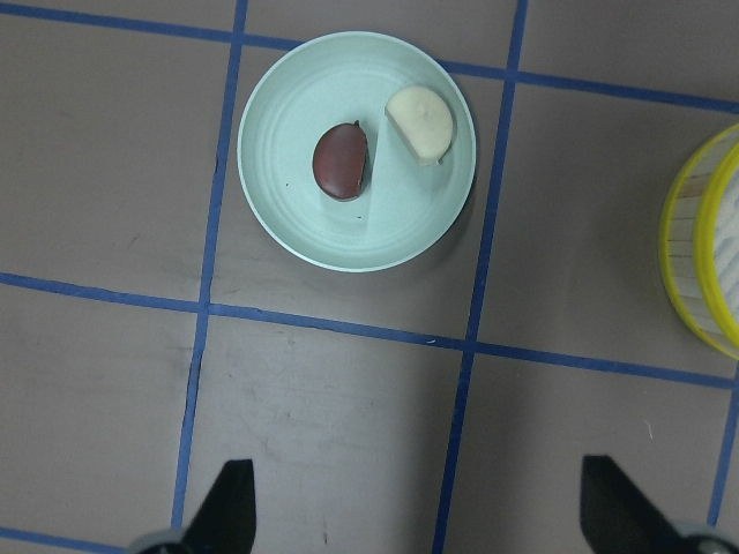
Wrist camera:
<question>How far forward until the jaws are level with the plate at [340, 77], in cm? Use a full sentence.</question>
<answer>Along where the gripper points, the separation between its tips and the plate at [340, 77] is 32.4 centimetres.</answer>
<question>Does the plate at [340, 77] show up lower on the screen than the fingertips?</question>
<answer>No.</answer>
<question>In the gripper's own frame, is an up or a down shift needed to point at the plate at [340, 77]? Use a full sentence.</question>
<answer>For pointing at the plate at [340, 77], the required vertical shift in the gripper frame is up.</answer>
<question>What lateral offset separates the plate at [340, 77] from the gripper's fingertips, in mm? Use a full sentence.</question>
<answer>The left/right displacement of the plate at [340, 77] relative to the tool tip is 41 millimetres to the left.</answer>
